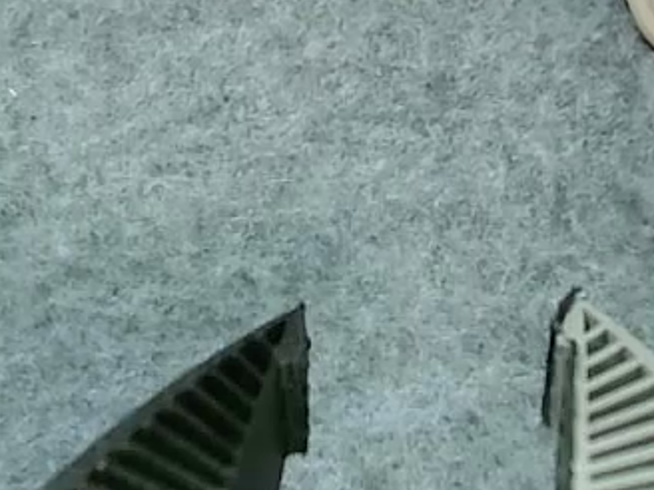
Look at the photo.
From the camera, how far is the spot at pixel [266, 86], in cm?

18 cm

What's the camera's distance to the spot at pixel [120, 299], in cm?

18 cm

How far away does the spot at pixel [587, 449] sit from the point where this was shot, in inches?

4 in

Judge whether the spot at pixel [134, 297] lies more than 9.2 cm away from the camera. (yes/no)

yes

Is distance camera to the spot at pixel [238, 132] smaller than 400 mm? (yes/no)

yes

